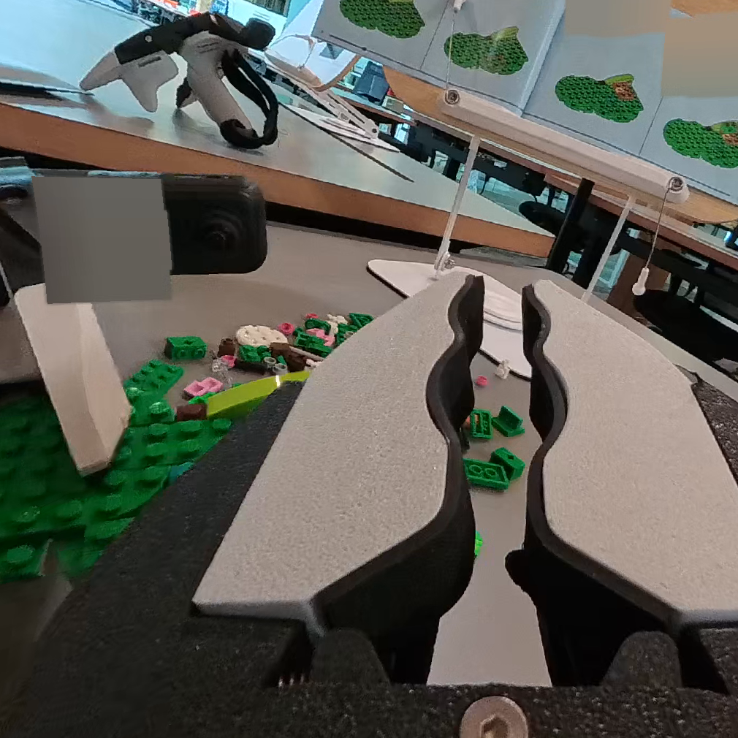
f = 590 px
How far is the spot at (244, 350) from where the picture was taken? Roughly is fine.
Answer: 13 inches
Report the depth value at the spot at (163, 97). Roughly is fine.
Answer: 31 inches
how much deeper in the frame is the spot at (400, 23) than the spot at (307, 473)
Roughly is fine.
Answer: 15 inches
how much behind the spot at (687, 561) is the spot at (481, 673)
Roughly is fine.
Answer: 5 inches
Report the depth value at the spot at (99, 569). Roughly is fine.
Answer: 3 inches
